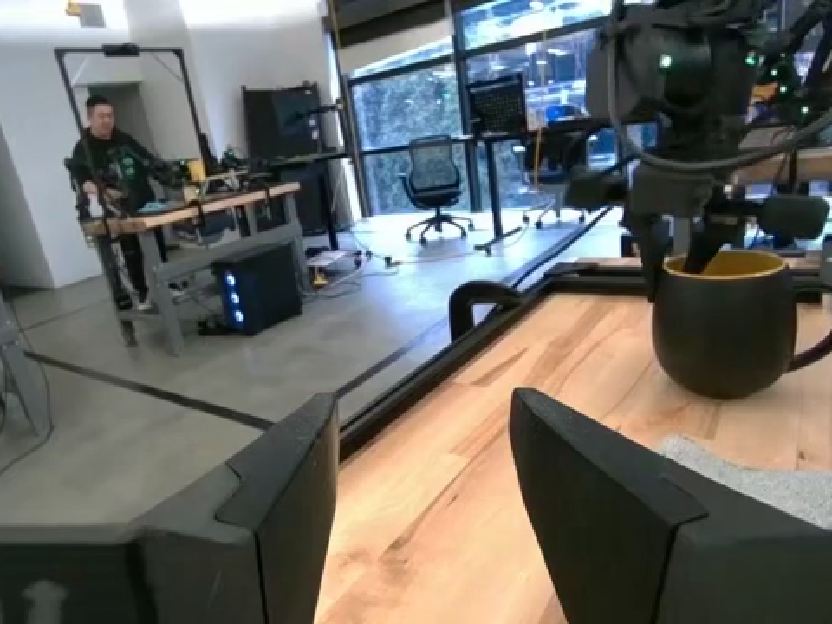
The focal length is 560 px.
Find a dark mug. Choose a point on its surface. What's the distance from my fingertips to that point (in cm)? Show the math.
Where the fingertips would meet: pixel (421, 415), depth ~ 11.0 cm
Dark mug: pixel (723, 309), depth ~ 42.6 cm
Ahead = object depth - fingertip depth = 42.6 - 11.0 = 31.6 cm
Right of the fingertips ~ 26.0 cm
Down from the fingertips ~ -2.5 cm
Total distance = sqrt(ahead**2 + right**2 + down**2) = sqrt(31.6**2 + 26.0**2 + (-2.5)**2) = 41.0 cm
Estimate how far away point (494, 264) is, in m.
3.67
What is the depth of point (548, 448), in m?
0.09
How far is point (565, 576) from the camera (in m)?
0.08
